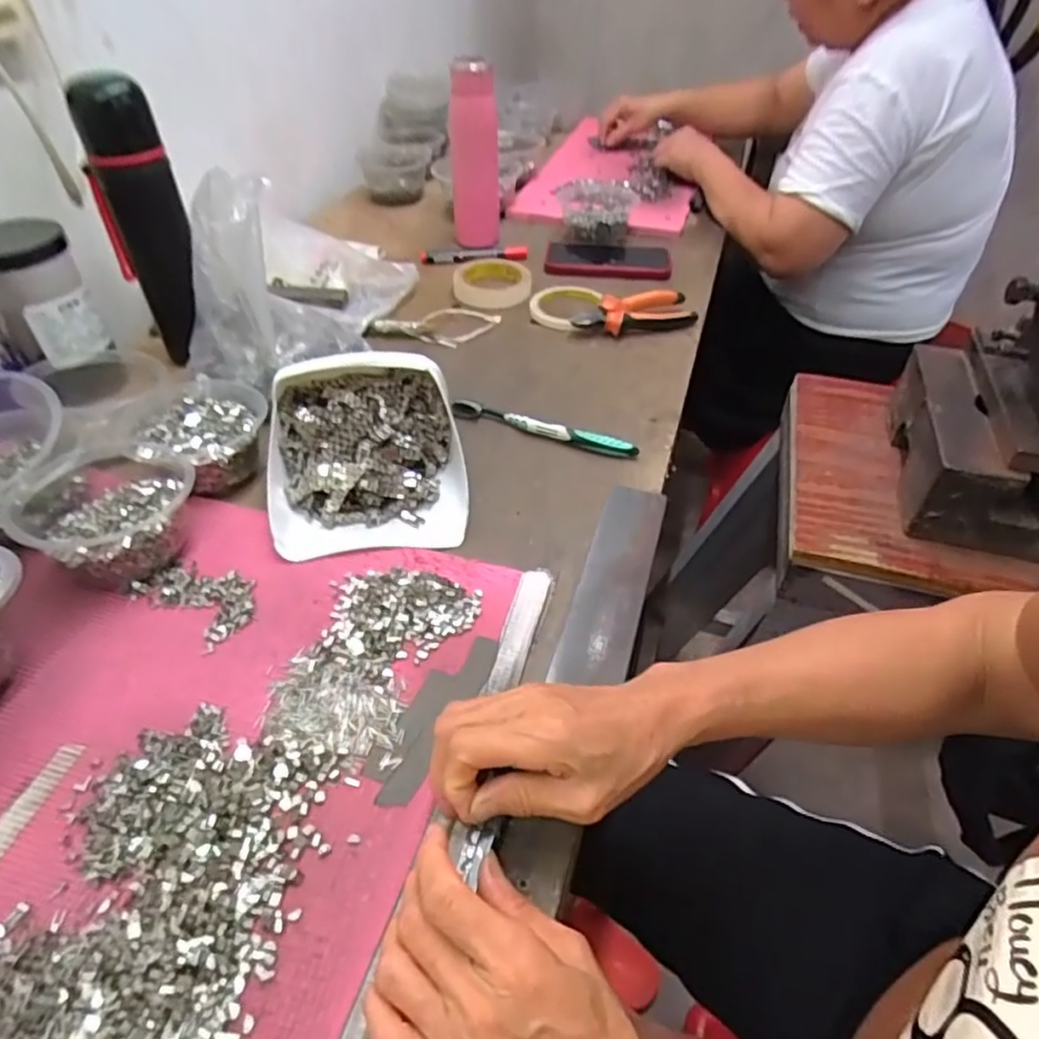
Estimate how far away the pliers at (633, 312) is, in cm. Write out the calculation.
Opposite edges: (572, 325), (696, 312)
True span across the view ≈ 14.5 cm
Apparent span = sqrt((696 - 572)^2 + (325 - 312)^2) = 125 px
Focal length ≈ 660 px
Distance from the camera = focal length * true span / apparent span = 660 * 14.5 / 125 = 76.6 cm
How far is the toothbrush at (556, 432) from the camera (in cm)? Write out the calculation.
Opposite edges: (450, 407), (639, 453)
True span across the view ≈ 18.3 cm
Apparent span = sqrt((639 - 450)^2 + (453 - 407)^2) = 195 px
Distance from the camera = focal length * true span / apparent span = 660 * 18.3 / 195 = 61.9 cm
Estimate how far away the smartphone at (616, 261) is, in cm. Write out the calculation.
Opposite edges: (545, 258), (672, 265)
True span across the view ≈ 17.3 cm
Apparent span = sqrt((672 - 545)^2 + (265 - 258)^2) = 127 px
Distance from the camera = focal length * true span / apparent span = 660 * 17.3 / 127 = 89.9 cm
